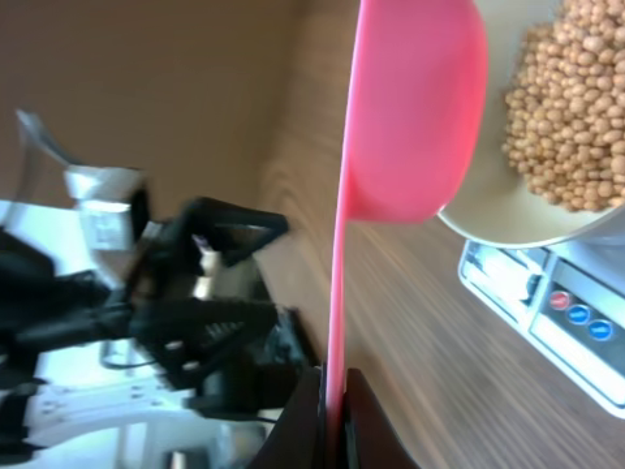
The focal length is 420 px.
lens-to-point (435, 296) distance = 38 centimeters
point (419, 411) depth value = 38 centimeters
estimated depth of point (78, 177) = 27 centimeters
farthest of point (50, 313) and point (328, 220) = point (328, 220)
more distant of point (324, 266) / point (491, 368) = point (324, 266)
